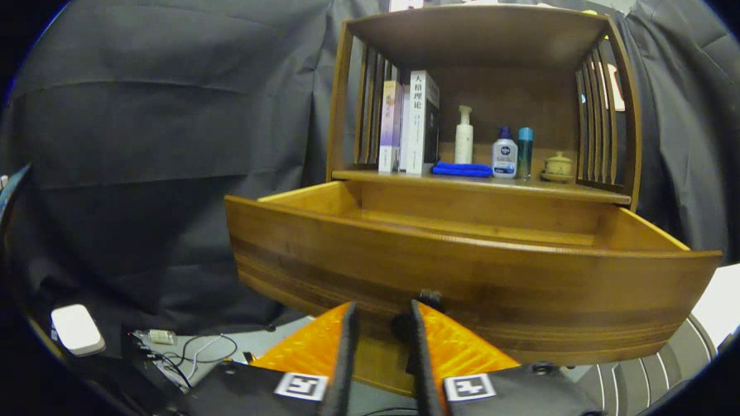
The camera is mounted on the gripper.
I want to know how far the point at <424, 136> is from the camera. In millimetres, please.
About 566 mm.

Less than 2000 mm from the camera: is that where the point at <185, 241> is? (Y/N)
Y

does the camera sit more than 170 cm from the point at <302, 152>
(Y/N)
N

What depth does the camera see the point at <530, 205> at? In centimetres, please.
Depth: 41.5 cm.

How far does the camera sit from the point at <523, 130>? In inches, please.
Looks like 21.5 in.

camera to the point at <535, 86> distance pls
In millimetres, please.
Looks like 580 mm.

